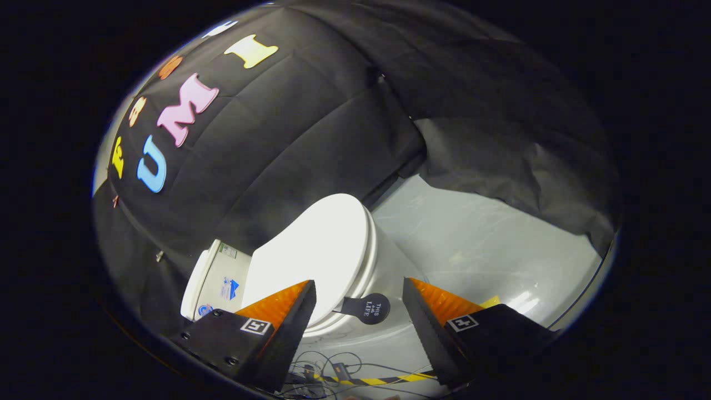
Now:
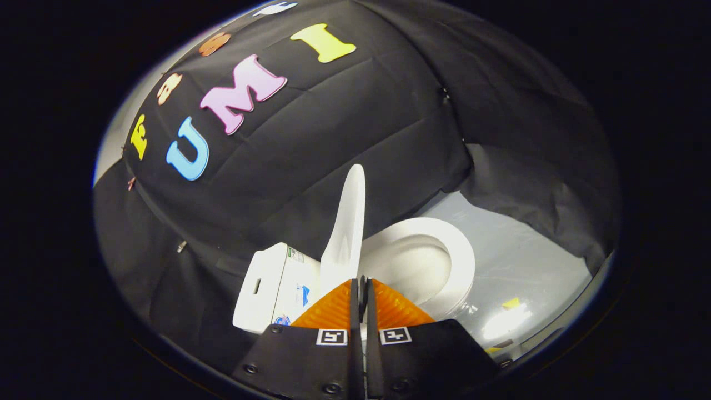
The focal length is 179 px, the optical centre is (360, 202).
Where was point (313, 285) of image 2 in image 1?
[242, 280]
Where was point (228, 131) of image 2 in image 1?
[177, 144]
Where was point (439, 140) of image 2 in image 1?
[376, 121]
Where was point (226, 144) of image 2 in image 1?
[178, 155]
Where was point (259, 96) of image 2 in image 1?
[198, 109]
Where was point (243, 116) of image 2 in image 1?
[187, 129]
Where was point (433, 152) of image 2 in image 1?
[372, 134]
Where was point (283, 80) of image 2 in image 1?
[216, 91]
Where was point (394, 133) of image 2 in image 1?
[321, 120]
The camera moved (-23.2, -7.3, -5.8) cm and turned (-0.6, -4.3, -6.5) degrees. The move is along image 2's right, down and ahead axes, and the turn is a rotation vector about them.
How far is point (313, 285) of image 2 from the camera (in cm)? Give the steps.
Match in image 1: (242, 280)
Lens distortion: too large to triangulate
Depth by eye ~ 54.6 cm
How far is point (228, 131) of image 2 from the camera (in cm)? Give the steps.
Match in image 1: (177, 144)
Lens distortion: too large to triangulate
Depth by eye ~ 58.1 cm
